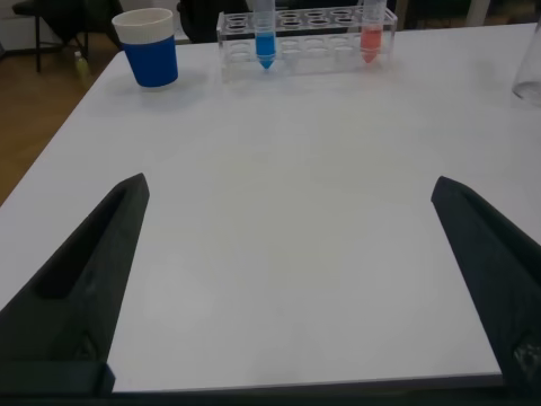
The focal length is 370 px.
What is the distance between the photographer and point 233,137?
0.407 metres

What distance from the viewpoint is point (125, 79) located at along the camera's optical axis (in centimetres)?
53.1

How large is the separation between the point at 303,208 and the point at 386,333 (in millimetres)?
126

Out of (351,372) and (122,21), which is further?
(122,21)

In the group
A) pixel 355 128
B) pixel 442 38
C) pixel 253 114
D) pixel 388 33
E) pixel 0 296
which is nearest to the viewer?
pixel 0 296

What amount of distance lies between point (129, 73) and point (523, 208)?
530mm

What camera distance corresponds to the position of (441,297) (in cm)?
25.3

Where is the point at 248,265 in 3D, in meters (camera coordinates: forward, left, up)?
(0.278, 0.017, -0.048)

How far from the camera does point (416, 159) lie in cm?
36.7

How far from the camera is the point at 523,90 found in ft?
1.437

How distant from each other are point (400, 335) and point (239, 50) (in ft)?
1.498

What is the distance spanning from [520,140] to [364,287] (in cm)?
26.2

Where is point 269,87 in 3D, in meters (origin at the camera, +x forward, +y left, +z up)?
(0.495, 0.001, 0.157)

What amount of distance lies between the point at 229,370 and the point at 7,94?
8.753 feet

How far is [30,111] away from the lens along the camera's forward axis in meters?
2.019

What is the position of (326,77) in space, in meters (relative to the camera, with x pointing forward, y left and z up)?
(0.512, -0.078, 0.177)

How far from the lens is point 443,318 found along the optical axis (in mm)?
241

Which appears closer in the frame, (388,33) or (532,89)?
(532,89)

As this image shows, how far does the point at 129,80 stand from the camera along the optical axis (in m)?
0.527

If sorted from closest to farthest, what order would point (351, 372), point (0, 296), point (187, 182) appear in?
point (351, 372), point (0, 296), point (187, 182)

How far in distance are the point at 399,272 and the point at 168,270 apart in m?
0.173

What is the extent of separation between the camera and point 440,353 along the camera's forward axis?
0.224 meters

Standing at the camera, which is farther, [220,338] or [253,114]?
[253,114]
